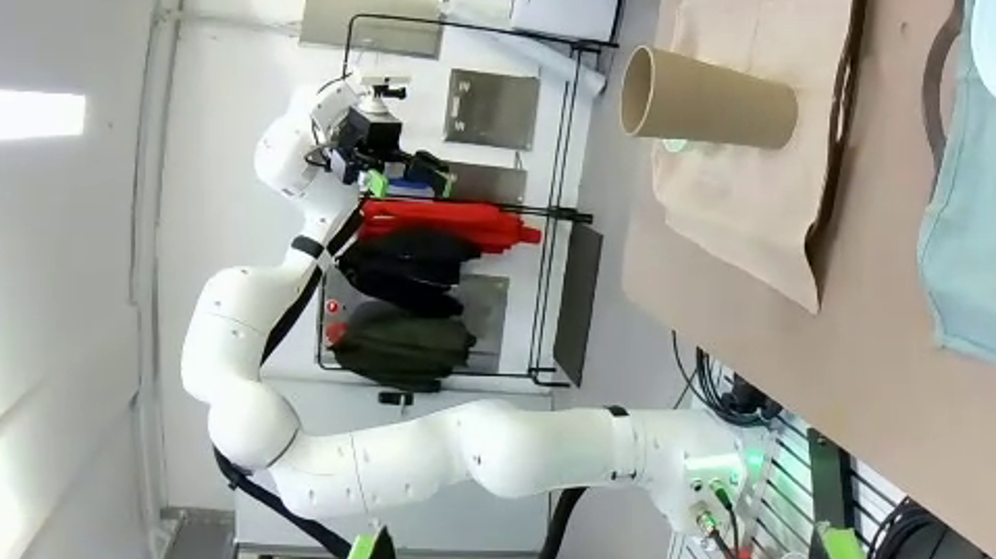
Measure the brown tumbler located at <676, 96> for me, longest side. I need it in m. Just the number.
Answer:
0.171
